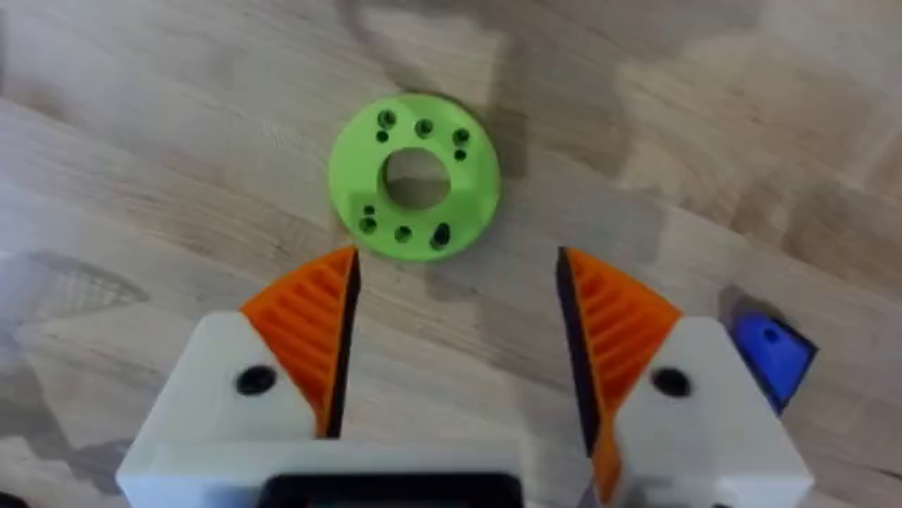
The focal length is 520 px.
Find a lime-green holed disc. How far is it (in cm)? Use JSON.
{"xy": [415, 120], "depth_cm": 25.3}
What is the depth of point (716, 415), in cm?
10.4
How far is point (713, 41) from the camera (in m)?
0.26
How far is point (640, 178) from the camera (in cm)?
28.1
